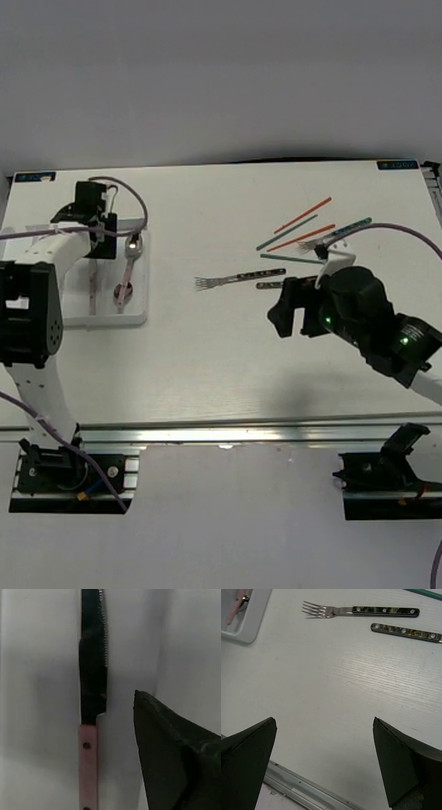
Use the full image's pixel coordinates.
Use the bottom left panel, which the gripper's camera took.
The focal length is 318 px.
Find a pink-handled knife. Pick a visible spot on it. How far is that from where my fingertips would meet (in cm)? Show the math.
Where the fingertips would meet: at (62, 697), depth: about 14.9 cm
Pink-handled knife: at (92, 650), depth: about 18.3 cm
Forward = object depth - fingertip depth = 18.3 - 14.9 = 3.4 cm
Right of the fingertips: about 1.6 cm
Down from the fingertips: about -2.3 cm
Straight-line distance = sqrt(forward^2 + right^2 + down^2) = sqrt(3.4^2 + 1.6^2 + (-2.3)^2) = 4.4 cm
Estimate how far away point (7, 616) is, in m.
0.198
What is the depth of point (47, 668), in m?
0.199
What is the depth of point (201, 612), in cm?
16.6
